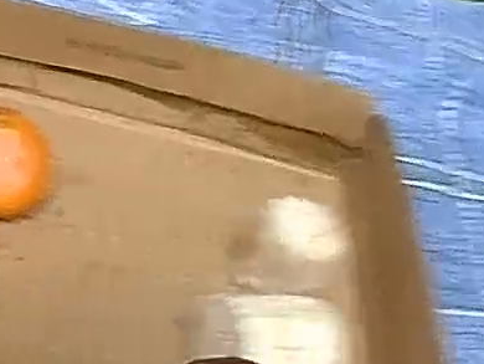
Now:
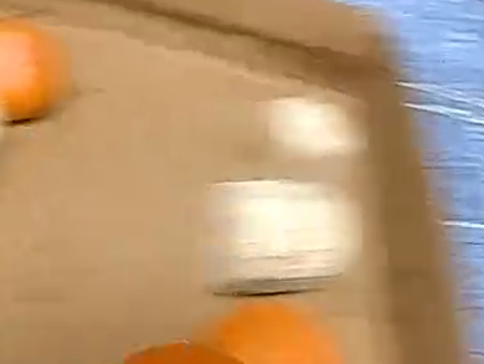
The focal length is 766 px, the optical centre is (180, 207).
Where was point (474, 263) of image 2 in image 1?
[463, 356]
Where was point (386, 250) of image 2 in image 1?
[379, 349]
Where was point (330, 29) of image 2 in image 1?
[322, 111]
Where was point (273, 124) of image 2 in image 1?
[266, 221]
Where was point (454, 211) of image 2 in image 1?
[444, 299]
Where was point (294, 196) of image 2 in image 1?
[290, 313]
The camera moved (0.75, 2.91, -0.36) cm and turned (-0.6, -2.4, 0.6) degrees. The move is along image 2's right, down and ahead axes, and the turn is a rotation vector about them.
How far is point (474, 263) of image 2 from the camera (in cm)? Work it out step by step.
In image 1: (463, 356)
Lens distortion: too large to triangulate
Depth ~ 25.5 cm
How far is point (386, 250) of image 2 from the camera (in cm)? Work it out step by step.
In image 1: (379, 349)
Lens distortion: too large to triangulate
Depth ~ 23.8 cm
